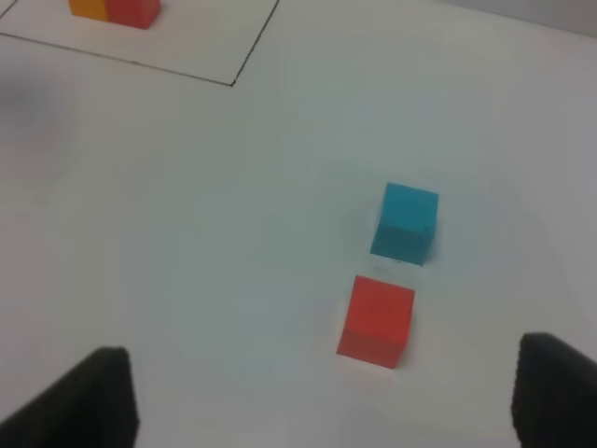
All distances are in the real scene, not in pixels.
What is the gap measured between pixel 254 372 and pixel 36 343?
0.143m

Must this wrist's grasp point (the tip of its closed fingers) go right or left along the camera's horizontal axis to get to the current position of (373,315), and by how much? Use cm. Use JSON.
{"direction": "right", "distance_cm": 4.4}

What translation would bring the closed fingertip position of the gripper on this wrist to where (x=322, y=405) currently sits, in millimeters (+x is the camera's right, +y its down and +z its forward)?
(12, 81, 236)

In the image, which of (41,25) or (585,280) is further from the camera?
(41,25)

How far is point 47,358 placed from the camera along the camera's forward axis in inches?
14.27

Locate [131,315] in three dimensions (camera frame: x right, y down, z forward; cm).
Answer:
(-11.2, 6.0, 38.6)

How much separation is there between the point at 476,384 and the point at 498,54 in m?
0.389

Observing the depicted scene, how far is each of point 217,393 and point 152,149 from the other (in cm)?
22.9

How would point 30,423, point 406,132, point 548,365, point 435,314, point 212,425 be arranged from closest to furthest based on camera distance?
point 30,423 < point 548,365 < point 212,425 < point 435,314 < point 406,132

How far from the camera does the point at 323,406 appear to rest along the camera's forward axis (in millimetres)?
355

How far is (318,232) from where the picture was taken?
44.2 cm

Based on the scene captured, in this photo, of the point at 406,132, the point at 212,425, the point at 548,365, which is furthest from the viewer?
the point at 406,132

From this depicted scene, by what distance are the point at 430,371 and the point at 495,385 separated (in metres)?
0.043

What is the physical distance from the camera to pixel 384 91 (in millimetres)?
559

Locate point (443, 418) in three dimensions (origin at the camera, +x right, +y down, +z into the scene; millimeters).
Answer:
(92, 120, 356)

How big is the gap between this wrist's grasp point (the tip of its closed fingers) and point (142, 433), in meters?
0.254

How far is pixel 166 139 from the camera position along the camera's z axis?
496 mm

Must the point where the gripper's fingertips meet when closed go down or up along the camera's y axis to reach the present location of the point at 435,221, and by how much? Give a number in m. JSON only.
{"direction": "up", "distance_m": 0.035}

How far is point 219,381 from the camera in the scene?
36.0 centimetres

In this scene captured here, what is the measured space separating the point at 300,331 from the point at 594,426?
0.297 meters

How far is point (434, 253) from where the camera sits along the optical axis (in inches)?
17.18

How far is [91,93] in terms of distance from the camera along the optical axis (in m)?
0.528

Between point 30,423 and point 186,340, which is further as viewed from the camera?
point 186,340

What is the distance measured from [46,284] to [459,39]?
0.489m

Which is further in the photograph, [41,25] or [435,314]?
[41,25]

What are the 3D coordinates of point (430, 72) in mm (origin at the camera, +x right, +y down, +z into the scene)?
(139, -160, 584)

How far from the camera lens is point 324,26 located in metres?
0.625
